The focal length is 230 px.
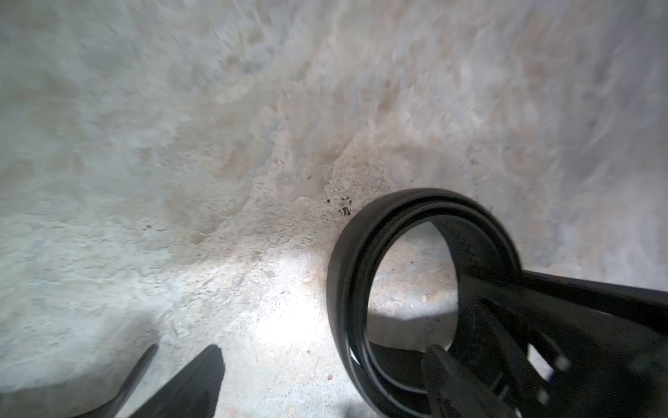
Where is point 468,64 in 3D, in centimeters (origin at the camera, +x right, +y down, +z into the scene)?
(8.2, -8.2, 13.4)

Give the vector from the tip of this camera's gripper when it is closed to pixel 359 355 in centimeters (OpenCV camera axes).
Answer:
(1.7, 1.4, 2.2)

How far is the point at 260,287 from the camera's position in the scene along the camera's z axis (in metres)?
0.14

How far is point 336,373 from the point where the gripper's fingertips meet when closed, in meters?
0.08

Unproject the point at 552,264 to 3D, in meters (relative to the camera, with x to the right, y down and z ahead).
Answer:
(0.160, 0.030, 0.164)

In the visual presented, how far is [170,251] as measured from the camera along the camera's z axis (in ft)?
0.43

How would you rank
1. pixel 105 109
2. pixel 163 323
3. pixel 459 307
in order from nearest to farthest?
pixel 105 109, pixel 163 323, pixel 459 307

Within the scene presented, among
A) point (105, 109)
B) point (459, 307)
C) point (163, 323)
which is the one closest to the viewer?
point (105, 109)

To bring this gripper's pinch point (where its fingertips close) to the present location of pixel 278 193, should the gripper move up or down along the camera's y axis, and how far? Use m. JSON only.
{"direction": "up", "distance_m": 0.063}

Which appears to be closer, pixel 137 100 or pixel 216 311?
pixel 137 100

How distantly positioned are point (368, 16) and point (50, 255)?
8.09 inches

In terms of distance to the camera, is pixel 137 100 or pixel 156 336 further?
pixel 156 336

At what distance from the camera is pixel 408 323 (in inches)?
6.18

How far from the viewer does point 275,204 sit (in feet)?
0.44

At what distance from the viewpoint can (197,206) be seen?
0.13 metres

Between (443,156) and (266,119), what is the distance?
0.10 meters

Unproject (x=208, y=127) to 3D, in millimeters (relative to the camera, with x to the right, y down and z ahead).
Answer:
(-61, -45, 123)

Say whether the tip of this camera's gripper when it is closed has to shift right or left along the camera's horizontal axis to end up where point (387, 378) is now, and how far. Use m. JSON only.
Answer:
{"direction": "right", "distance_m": 0.034}

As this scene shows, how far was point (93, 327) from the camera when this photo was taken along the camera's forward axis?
13.2 centimetres

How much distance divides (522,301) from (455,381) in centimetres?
6.8

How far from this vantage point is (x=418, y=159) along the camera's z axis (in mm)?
140

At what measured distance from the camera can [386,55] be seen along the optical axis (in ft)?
0.42

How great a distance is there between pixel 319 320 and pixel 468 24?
0.18m

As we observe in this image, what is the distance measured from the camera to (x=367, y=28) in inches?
4.90

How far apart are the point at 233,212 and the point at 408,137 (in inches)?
4.28

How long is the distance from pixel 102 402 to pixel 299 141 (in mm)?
185

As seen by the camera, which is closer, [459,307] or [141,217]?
[141,217]
